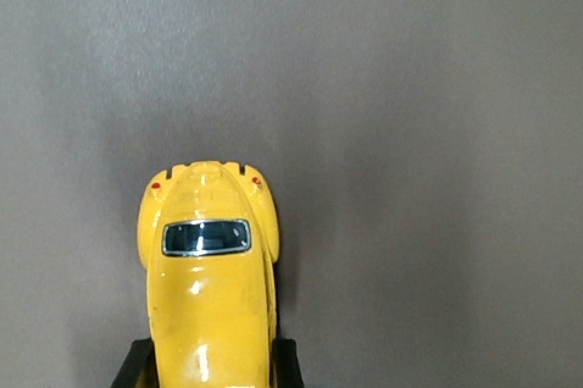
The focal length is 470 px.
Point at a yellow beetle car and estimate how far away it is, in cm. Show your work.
Position in the image: (209, 243)
Edge pixels: (148, 311), (275, 311)
Span in pixels = 275 - 148 = 127 px
Physical span ~ 4.0 cm
Depth = focal length * physical span / span in pixels = 470 * 4.0 / 127 = 14.8 cm
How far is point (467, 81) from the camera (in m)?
0.17
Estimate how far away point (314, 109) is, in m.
0.17
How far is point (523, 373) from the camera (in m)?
0.19
